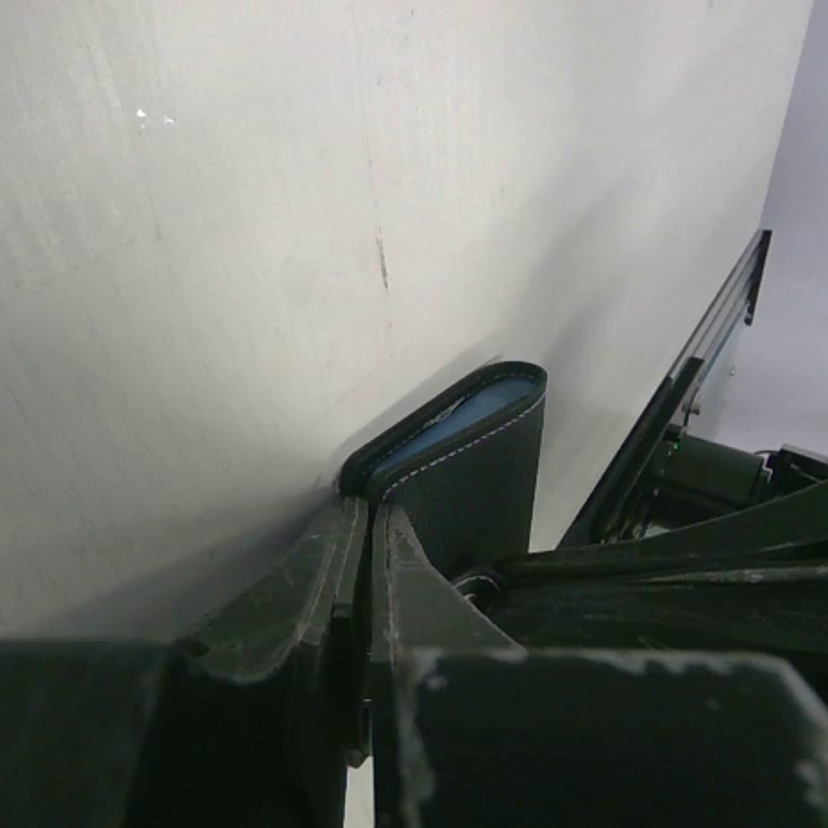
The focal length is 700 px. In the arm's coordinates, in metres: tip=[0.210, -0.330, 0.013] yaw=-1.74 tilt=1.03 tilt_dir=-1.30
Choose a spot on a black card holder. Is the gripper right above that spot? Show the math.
Black card holder: pixel (455, 464)
Where the gripper would land: (342, 499)
Gap right in the image ≈ 0.021 m
Gap up in the image ≈ 0.005 m
Image right, in the arm's axes = (cos(yaw), sin(yaw)) = (cos(-1.74), sin(-1.74)) = (-0.168, -0.986)
Image up, in the arm's axes = (-sin(yaw), cos(yaw)) = (0.986, -0.168)
Move = gap right * image right + gap up * image up = 0.021 * (-0.168, -0.986) + 0.005 * (0.986, -0.168) = (0.001, -0.022) m
Goal = tip + move = (0.210, -0.330) + (0.001, -0.022) = (0.211, -0.352) m
Length of the move = sqrt(0.001^2 + (-0.022)^2) = 0.022 m
Lined up (within 0.02 m)? 0.022 >= 0.02, so no
